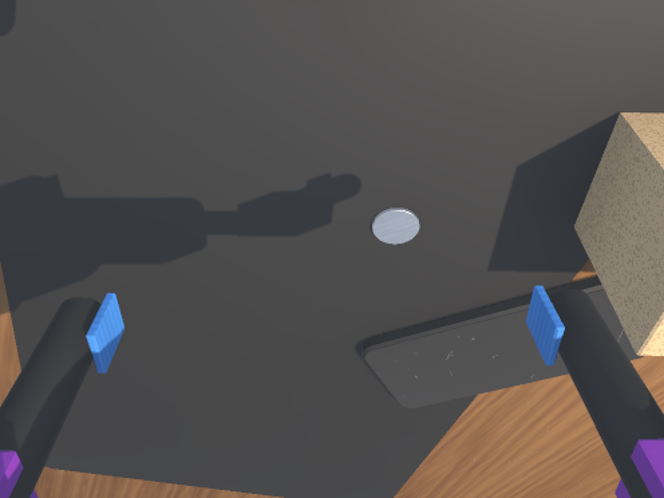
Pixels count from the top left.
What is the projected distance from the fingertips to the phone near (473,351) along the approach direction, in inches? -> 4.2 inches.
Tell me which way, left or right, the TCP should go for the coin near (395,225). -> Right.
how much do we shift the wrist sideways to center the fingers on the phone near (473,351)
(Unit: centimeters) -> 8.3 centimeters to the right.
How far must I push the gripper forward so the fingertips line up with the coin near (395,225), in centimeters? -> 10.0 centimeters.
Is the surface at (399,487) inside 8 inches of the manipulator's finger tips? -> No.
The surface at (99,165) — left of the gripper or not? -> Yes.
